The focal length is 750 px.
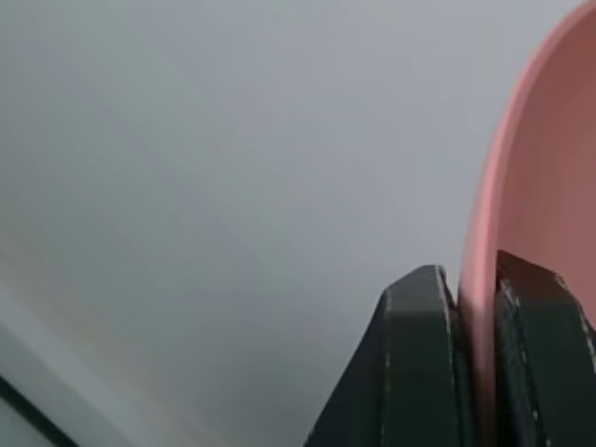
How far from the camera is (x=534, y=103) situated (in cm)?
10.4

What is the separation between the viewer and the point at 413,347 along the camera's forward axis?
2.81 inches

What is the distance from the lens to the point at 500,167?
0.301 feet

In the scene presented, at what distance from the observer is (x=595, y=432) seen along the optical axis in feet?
0.201

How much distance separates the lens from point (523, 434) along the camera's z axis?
0.064 meters

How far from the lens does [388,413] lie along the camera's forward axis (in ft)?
0.215

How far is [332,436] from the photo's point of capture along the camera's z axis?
0.067m

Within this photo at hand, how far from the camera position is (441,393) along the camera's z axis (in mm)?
67

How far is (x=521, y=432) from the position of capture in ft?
0.212
